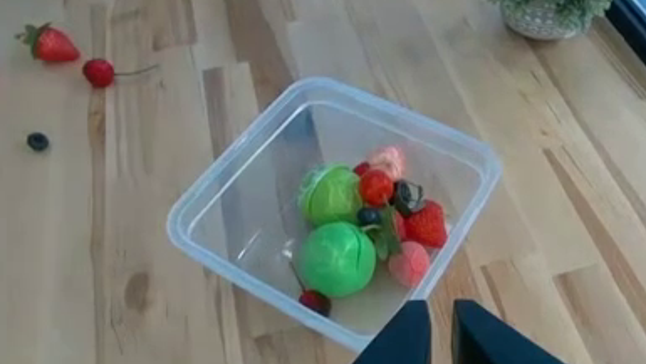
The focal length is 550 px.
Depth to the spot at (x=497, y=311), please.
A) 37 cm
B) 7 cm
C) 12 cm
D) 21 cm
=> A)
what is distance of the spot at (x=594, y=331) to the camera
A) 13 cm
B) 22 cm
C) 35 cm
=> C)
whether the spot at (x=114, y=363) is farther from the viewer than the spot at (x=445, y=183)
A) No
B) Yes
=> A)
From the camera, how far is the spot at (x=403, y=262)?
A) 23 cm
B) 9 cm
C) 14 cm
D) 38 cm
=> D)
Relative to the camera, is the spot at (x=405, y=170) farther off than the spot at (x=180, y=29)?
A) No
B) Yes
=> A)
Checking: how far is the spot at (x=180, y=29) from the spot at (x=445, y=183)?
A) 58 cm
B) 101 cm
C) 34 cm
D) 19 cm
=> C)
